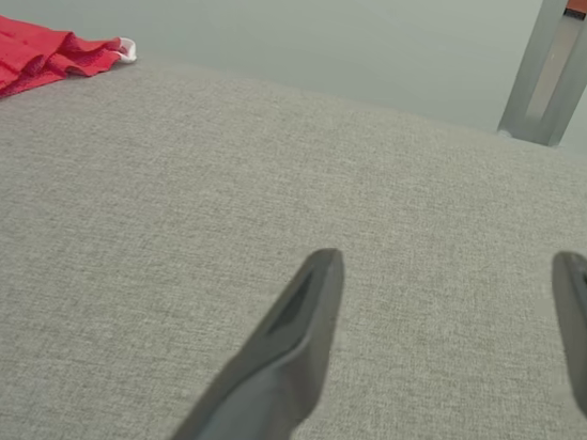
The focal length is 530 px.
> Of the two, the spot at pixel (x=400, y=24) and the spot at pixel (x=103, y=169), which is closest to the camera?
It's the spot at pixel (x=103, y=169).
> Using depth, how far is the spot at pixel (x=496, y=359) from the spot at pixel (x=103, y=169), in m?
Straight line: 0.228 meters.
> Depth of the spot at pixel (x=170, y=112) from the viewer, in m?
The depth is 0.371 meters.
